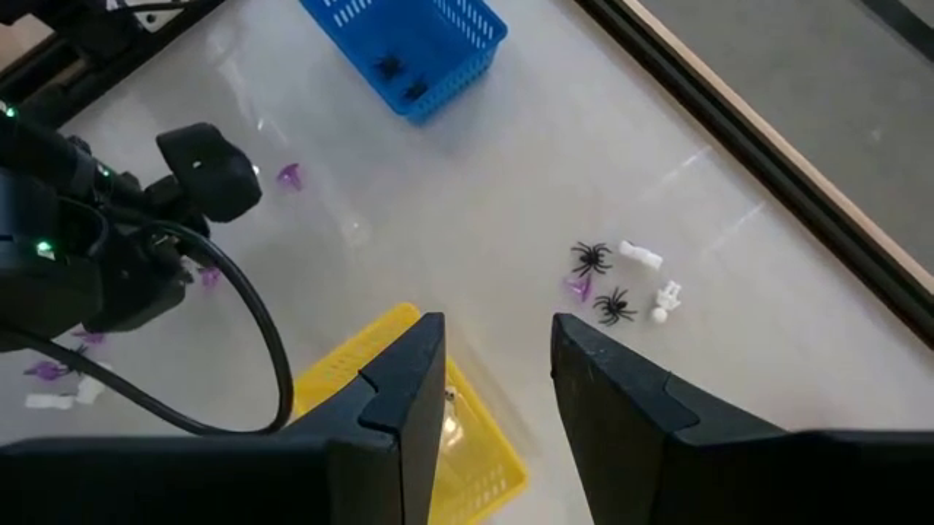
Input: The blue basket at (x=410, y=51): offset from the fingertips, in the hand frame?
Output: Left by 2.4 in; up by 3.3 in; forward by 15.1 in
